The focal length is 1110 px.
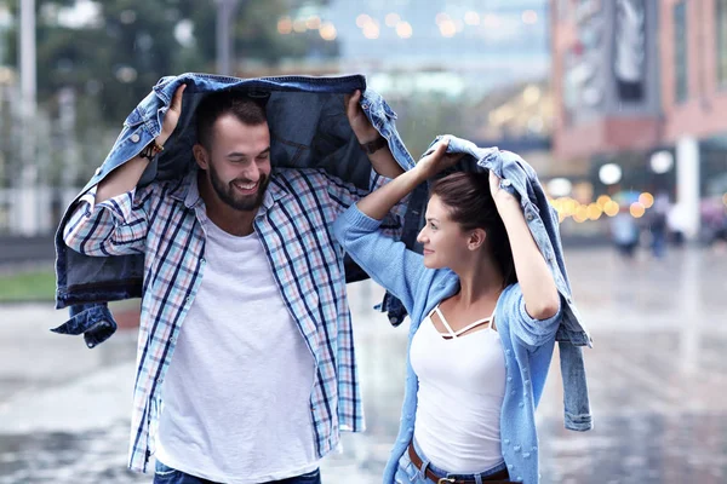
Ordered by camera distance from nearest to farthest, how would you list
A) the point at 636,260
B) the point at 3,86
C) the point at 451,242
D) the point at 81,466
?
the point at 451,242 < the point at 81,466 < the point at 636,260 < the point at 3,86

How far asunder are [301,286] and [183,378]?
416 mm

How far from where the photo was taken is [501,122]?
6034 centimetres

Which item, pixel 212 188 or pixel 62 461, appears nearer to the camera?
pixel 212 188

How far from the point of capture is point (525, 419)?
283 centimetres

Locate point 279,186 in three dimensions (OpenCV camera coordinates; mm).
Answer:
(-248, -162, 3268)

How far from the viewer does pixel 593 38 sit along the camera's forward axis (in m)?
50.1

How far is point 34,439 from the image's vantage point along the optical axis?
7438 mm

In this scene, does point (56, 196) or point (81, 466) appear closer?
point (81, 466)

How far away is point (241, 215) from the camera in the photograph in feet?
10.3

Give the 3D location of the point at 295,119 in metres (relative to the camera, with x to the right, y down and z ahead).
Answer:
(-0.21, -0.37, 3.34)

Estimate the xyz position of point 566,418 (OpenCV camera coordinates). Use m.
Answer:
(0.54, 0.47, 2.97)

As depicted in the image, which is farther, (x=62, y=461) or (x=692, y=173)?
(x=692, y=173)

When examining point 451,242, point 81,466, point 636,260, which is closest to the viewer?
point 451,242

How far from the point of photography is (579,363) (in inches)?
115

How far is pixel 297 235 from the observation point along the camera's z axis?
10.5 feet

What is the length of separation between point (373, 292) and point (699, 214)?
23935 mm

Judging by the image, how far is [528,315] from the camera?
2758 millimetres

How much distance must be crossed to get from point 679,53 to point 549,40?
1915 centimetres

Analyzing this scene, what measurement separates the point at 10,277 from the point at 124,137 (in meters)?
22.9

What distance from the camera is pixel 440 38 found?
6325 centimetres

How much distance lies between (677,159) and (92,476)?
42498 mm

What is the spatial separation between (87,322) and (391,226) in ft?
3.12
